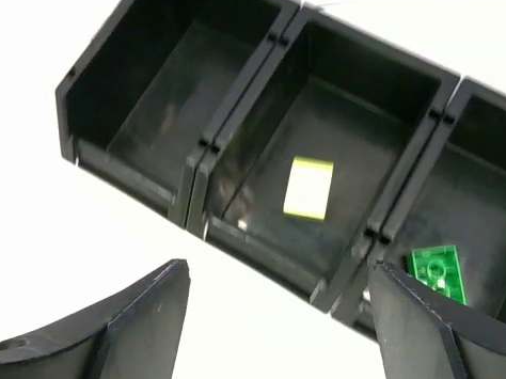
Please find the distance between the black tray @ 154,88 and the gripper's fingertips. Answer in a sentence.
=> I'd put it at 10.9 in.
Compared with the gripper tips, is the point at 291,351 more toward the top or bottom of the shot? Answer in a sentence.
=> The point at 291,351 is nearer the bottom of the shot than the gripper tips.
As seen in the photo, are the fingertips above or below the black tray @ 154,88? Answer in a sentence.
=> In the photo, the fingertips are below the black tray @ 154,88.
